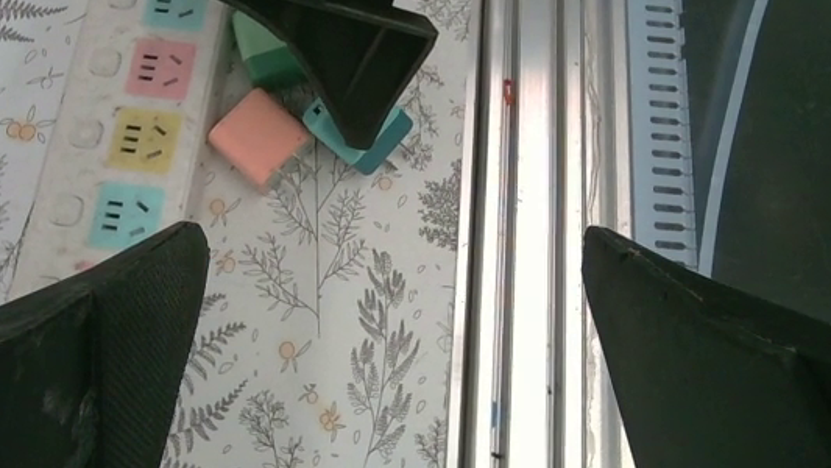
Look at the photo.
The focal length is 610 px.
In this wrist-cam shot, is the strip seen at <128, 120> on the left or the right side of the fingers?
Left
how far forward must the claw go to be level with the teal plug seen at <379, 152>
14.1 cm
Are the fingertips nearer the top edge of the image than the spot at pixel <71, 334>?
Yes
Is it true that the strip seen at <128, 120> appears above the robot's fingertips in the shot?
Yes
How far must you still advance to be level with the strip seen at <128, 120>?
14.3 cm
